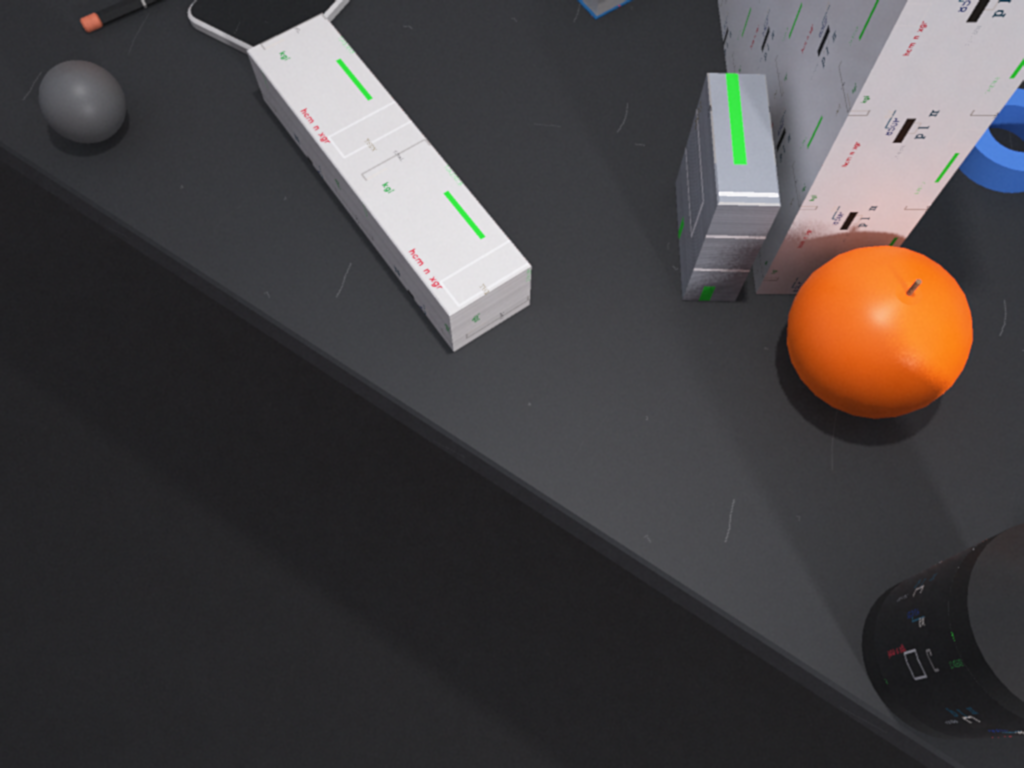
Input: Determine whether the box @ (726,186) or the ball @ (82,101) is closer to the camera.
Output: The box.
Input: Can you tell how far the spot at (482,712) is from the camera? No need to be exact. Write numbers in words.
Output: Thirty-nine inches.
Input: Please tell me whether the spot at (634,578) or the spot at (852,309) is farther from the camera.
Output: The spot at (634,578).
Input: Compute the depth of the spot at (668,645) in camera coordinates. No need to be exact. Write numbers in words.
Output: Forty inches.
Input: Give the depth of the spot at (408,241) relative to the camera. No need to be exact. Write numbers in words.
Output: Seventeen inches.
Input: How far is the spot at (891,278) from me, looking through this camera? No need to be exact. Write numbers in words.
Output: Fifteen inches.
